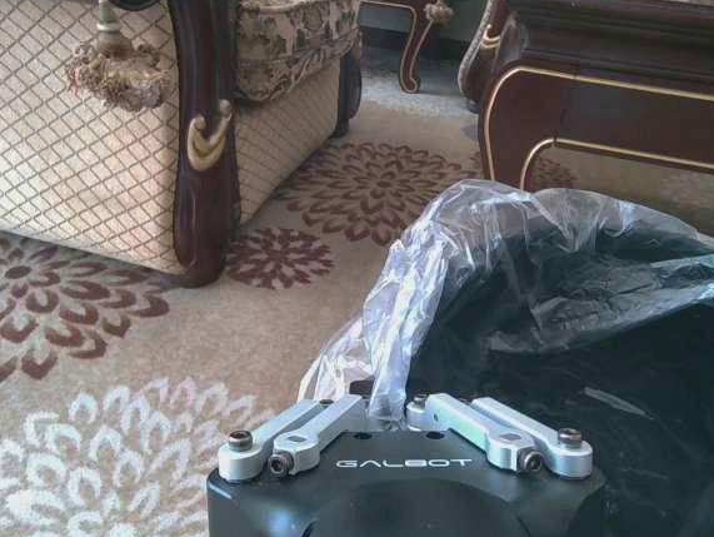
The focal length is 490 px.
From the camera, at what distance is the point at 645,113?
2.280 feet

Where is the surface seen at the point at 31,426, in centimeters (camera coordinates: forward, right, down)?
(63.1, -41.9, 20.3)

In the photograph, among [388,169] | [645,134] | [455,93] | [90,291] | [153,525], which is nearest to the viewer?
[153,525]

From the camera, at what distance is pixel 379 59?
8.035ft

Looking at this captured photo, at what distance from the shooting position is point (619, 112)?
2.312 ft

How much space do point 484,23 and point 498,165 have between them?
1138 millimetres

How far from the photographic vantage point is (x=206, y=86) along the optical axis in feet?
2.36

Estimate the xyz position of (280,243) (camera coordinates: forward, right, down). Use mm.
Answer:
(1032, -159, -52)

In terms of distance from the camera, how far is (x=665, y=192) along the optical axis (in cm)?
141.3

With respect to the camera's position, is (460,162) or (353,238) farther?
(460,162)

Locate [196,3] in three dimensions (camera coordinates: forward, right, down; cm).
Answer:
(65.6, -21.2, -35.2)

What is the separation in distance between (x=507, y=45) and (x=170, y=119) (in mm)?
507

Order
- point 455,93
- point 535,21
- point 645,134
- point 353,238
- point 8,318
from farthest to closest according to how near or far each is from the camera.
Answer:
point 455,93
point 353,238
point 8,318
point 645,134
point 535,21

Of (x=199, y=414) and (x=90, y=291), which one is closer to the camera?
(x=199, y=414)

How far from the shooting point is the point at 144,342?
767mm

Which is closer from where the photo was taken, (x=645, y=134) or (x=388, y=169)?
(x=645, y=134)

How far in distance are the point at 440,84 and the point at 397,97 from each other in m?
0.33

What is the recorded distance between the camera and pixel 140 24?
624mm

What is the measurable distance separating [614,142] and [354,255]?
1.669 feet

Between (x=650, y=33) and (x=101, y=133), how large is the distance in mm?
765

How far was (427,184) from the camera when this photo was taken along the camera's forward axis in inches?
51.78

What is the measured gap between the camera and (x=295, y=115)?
1.12 m

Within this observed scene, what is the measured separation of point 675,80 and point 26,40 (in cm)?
89.8
